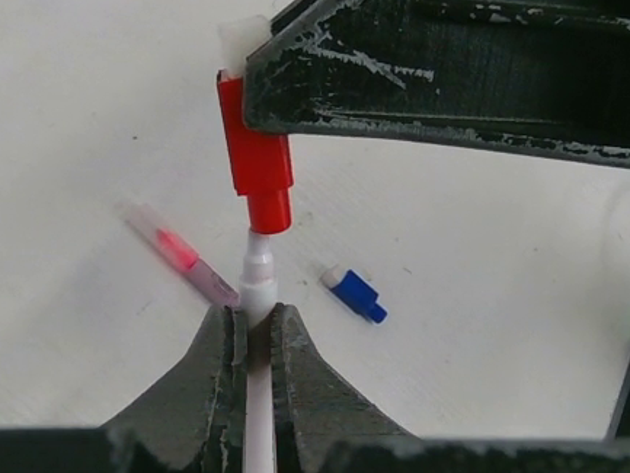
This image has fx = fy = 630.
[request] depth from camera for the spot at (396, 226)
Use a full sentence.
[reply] The spot at (396, 226) appears at a camera distance of 15.7 inches.
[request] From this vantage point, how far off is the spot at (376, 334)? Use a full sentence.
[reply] The distance from the camera to the spot at (376, 334) is 14.2 inches.
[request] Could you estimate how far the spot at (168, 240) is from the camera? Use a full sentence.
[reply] As far as I can tell, the spot at (168, 240) is 12.6 inches from the camera.
